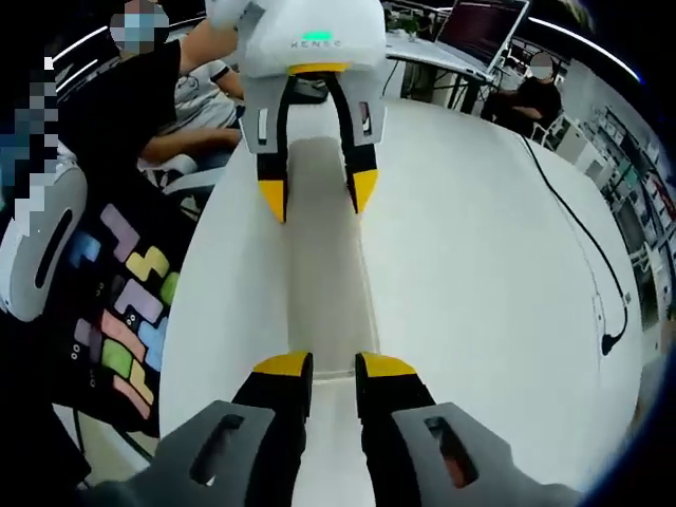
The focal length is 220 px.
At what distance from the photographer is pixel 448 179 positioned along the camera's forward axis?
247 millimetres

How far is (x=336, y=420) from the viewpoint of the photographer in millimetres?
127

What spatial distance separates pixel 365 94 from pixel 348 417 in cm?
23.1

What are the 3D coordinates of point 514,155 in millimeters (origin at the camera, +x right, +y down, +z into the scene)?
(363, -199, 307)

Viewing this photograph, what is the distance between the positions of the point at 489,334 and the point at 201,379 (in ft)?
0.82

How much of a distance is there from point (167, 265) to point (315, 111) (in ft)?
1.07

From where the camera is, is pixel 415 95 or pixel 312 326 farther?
pixel 415 95

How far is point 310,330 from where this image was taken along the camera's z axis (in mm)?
134

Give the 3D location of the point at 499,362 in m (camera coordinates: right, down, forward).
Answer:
(0.147, 0.098, 0.142)

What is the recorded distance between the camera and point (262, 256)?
19.0 centimetres

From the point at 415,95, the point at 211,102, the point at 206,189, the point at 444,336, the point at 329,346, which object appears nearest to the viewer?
the point at 329,346

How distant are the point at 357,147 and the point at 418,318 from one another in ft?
0.47

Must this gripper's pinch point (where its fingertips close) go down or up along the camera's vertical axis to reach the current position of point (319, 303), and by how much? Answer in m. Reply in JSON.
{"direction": "up", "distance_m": 0.023}

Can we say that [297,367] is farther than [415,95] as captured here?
No

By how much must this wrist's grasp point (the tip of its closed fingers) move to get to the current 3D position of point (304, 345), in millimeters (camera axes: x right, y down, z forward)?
(-30, 2, 1)

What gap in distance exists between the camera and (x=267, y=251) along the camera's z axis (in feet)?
0.63

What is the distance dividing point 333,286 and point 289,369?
0.07 meters

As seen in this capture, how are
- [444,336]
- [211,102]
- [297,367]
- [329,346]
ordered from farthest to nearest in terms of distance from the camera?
[211,102] > [444,336] > [329,346] > [297,367]

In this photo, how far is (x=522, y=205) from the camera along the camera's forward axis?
236 millimetres

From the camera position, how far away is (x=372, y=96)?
0.420 feet

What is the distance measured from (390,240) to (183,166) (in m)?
0.56

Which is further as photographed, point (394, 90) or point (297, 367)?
point (394, 90)

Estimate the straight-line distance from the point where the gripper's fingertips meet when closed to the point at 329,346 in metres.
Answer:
0.01

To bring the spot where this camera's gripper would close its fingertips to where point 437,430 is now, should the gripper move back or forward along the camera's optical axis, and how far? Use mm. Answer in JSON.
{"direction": "back", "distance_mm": 81}

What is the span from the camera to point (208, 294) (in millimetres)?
171

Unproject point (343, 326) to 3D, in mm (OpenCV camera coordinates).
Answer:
(5, 45, 134)

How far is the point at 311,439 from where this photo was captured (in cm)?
11.9
